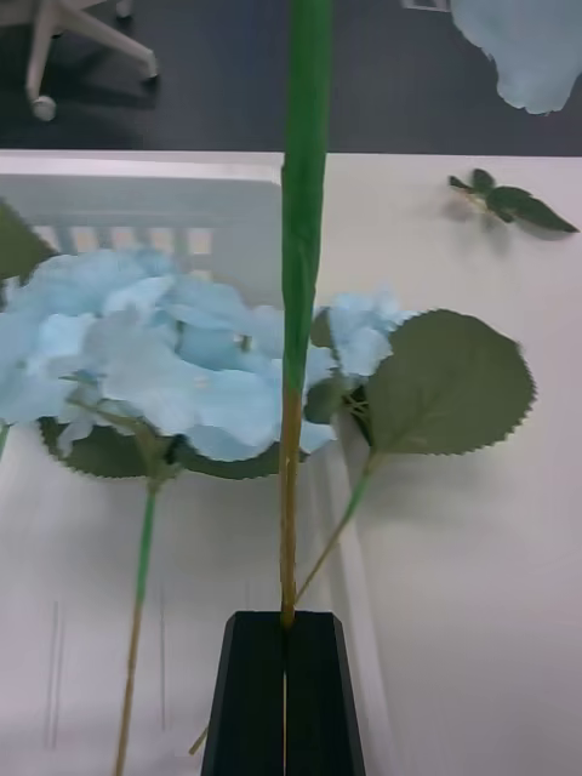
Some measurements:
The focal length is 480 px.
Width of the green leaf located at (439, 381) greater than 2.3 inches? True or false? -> True.
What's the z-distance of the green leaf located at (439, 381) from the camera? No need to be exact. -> 10 inches.
